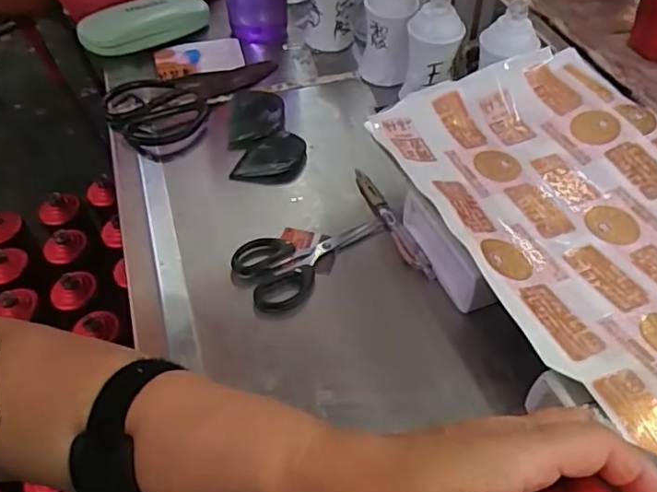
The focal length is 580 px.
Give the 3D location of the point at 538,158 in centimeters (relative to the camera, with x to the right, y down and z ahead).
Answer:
(18.1, -7.6, 49.6)

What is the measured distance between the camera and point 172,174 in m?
0.551

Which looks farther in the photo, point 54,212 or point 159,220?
point 54,212

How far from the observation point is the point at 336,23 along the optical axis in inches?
26.55

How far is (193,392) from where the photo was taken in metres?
0.273

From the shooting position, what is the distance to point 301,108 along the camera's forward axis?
627mm

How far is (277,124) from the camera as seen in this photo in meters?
0.591

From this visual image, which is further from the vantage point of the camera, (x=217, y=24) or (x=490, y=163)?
(x=217, y=24)

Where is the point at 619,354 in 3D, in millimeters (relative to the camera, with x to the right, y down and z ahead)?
(178, 66, 349)

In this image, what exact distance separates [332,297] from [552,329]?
7.19 inches

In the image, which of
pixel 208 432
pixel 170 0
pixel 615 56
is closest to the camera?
pixel 208 432

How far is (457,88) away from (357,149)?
114 millimetres

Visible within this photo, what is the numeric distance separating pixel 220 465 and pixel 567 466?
0.141 m

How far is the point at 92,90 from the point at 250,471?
1.691m

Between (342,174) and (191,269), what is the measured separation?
0.559 feet

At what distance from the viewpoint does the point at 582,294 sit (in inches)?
15.24

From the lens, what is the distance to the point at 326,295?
0.482m

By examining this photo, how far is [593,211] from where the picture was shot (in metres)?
0.446

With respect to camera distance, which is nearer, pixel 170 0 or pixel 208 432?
pixel 208 432

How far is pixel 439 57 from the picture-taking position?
0.570 m

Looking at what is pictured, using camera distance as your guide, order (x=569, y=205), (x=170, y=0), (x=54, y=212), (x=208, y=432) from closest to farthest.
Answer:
(x=208, y=432) < (x=569, y=205) < (x=170, y=0) < (x=54, y=212)

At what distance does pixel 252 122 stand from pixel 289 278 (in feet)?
0.671

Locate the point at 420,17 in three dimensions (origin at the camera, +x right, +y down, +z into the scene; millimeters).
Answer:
(89, -220, 558)
